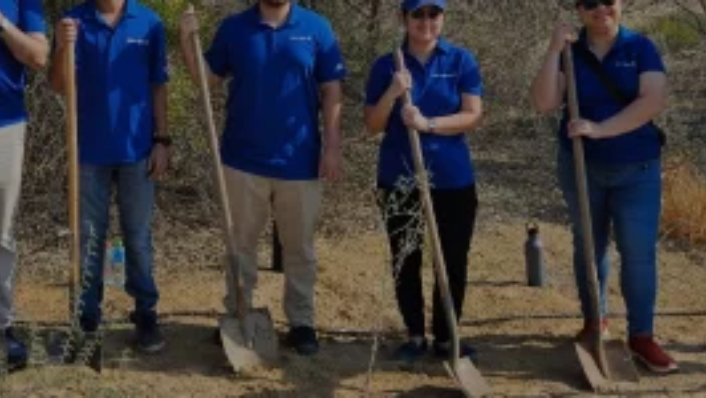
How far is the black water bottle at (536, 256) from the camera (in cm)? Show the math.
Endpoints: (531, 226), (537, 287)
True size ≈ 28.5 cm
Apparent size = sqrt((537 - 531)^2 + (287 - 226)^2) = 61 px
Focal length ≈ 1470 px
Distance from the camera = focal length * true size / apparent size = 1470 * 28.5 / 61 = 686.8 cm
